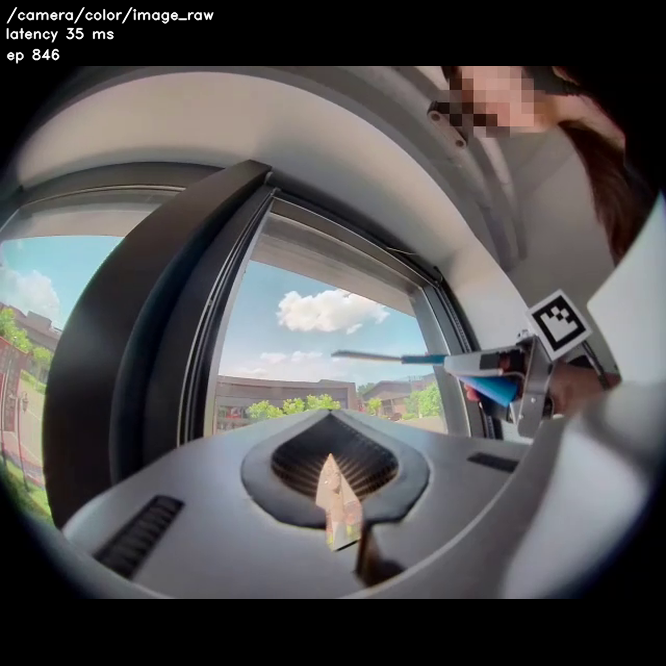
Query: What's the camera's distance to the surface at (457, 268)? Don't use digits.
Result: sixty-one centimetres
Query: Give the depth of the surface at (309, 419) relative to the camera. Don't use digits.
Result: nine centimetres
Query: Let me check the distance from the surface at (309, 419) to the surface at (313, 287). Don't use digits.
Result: forty-four centimetres
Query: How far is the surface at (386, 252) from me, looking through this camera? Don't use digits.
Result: fifty-six centimetres
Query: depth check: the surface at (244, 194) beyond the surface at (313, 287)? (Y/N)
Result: N
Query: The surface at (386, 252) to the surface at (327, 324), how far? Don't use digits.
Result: thirty-eight centimetres
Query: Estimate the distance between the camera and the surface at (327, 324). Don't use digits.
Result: forty-seven centimetres
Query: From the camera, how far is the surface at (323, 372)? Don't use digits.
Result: forty-one centimetres
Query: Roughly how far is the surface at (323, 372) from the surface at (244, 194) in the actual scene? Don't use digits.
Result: forty-three centimetres
